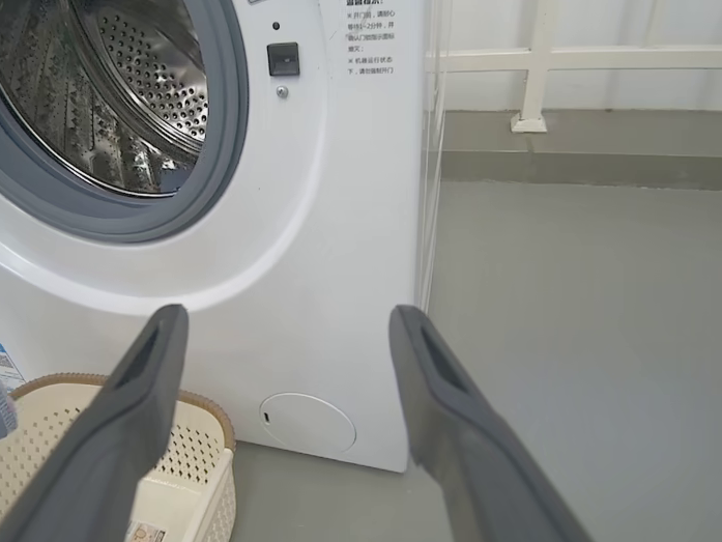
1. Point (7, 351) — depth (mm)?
565
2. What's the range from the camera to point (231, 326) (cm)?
46.1
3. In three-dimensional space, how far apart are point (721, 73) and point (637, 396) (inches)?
32.6
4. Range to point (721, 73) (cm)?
112.6
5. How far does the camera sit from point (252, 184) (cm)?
38.7
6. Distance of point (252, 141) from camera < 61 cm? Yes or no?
Yes.
